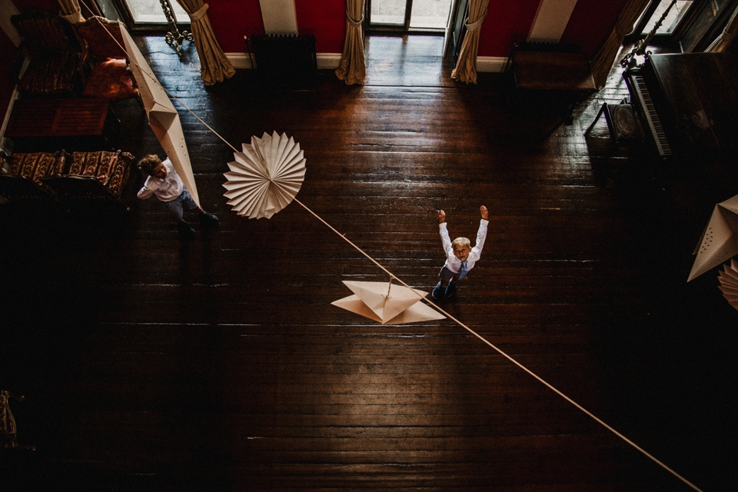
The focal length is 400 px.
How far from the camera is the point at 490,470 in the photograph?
13.3 feet

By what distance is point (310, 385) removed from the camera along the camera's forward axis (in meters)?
4.34

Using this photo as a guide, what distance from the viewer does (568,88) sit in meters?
5.45

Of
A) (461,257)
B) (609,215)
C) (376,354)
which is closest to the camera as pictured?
(461,257)

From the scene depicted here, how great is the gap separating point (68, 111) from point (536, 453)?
686cm

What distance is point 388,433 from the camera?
418 centimetres

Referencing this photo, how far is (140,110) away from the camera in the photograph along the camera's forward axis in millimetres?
5891

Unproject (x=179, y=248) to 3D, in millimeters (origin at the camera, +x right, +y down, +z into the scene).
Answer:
(-2344, 33, 5008)

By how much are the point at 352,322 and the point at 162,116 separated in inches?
112

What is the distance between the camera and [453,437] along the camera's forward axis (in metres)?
4.16

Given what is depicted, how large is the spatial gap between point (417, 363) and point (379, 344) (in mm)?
463

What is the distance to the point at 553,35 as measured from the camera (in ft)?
19.2

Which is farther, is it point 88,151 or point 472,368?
point 88,151

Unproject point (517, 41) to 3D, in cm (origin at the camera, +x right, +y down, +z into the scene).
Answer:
(221, -303, 601)

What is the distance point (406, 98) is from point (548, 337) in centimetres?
396

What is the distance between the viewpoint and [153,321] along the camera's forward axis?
4.61 meters

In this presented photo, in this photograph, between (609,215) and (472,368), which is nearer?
(472,368)

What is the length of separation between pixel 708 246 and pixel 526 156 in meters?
3.22

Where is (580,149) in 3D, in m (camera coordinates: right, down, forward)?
(3.04, -1.39, 5.84)

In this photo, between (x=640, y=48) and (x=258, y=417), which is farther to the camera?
(x=640, y=48)

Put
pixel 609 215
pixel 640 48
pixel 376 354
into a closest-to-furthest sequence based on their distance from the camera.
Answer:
pixel 376 354, pixel 609 215, pixel 640 48

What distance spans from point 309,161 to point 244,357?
2713 millimetres

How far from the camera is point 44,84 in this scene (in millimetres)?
5316
